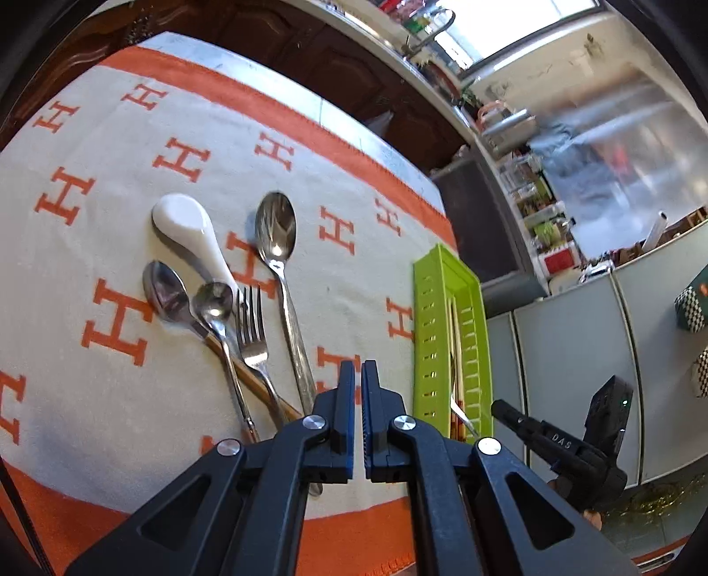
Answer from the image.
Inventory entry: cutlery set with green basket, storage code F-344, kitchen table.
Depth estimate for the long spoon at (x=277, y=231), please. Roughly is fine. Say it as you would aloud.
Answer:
two hundred nine millimetres
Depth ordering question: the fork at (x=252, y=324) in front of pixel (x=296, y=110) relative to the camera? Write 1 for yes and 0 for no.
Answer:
1
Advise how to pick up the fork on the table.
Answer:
Grasp it by the handle, away from the tines
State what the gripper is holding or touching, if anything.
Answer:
The gripper does not appear to be holding anything.
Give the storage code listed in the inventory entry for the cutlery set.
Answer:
The storage code is F-344.
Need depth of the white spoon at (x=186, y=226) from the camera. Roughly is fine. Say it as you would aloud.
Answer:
one hundred fifty-five millimetres
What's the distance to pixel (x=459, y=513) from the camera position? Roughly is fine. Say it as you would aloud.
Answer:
forty millimetres
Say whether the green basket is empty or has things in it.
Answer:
Has things in it
